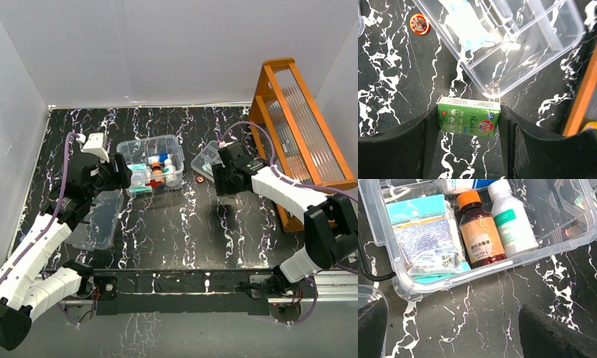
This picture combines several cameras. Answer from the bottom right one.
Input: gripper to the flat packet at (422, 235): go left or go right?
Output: left
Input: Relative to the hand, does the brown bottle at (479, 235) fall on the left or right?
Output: right
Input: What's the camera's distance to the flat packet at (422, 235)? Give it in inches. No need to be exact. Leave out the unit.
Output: 12
